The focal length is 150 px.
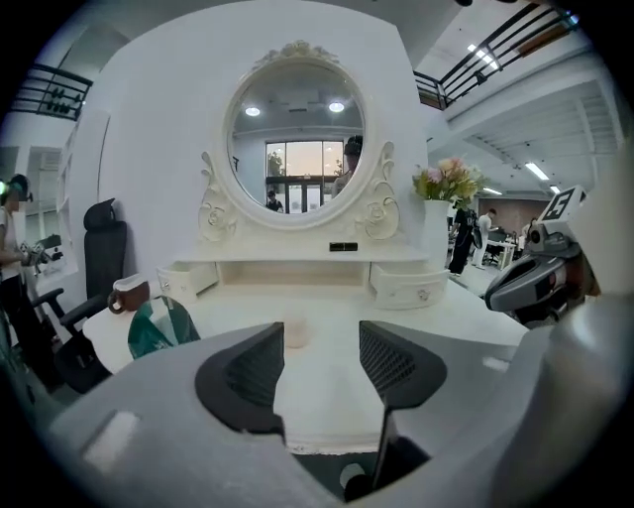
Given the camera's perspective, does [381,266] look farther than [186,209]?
No

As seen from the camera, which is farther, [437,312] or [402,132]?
[402,132]

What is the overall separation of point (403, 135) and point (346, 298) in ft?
1.84

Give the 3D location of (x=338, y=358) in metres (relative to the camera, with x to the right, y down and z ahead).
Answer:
(0.026, 0.150, 0.179)

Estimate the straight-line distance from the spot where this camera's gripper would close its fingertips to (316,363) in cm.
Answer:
11.7

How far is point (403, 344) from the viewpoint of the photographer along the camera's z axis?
55 mm

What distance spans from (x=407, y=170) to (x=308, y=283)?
1.624 feet

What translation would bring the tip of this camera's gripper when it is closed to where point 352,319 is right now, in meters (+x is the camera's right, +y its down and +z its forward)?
(0.053, 0.077, 0.148)

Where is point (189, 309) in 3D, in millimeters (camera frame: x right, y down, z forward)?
(-283, 130, 254)

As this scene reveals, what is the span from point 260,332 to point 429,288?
0.32 meters

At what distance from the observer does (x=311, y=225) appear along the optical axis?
1.403ft

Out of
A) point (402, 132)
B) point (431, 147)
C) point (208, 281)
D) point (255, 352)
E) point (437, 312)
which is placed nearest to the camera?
point (255, 352)

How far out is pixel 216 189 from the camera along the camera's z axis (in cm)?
40.5

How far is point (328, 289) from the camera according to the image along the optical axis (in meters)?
0.38

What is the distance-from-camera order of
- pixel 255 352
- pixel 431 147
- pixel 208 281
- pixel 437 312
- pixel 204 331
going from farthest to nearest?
1. pixel 431 147
2. pixel 208 281
3. pixel 437 312
4. pixel 204 331
5. pixel 255 352

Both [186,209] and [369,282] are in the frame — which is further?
[186,209]

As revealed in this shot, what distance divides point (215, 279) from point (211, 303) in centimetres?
9.6

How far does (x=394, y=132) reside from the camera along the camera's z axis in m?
0.40

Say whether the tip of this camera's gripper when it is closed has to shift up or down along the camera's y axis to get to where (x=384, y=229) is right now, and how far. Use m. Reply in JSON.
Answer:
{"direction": "up", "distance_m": 0.116}

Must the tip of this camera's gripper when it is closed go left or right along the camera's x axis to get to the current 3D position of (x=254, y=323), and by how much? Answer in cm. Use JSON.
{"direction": "left", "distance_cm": 12.5}

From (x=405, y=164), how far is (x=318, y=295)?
504mm

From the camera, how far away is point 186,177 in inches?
15.78

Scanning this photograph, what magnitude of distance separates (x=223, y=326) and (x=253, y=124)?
330.3 cm

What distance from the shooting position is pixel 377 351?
70 mm

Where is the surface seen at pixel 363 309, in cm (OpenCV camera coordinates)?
(9.0, 12.2, 28.9)

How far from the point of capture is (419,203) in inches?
18.23

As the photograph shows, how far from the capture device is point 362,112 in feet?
1.21
